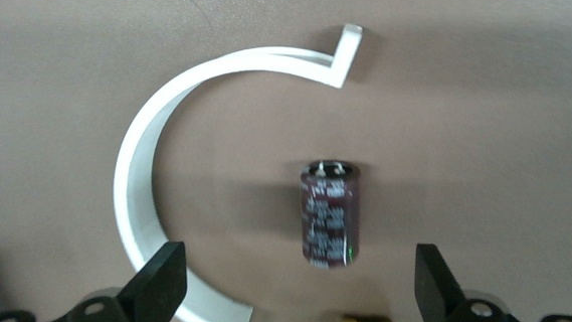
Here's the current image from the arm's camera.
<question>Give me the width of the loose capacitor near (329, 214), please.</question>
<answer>About 28 millimeters.</answer>
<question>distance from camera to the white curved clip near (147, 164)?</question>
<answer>About 210 millimeters.</answer>
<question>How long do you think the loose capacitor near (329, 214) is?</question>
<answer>About 53 millimeters.</answer>
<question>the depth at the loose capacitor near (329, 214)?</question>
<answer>About 185 millimeters.</answer>
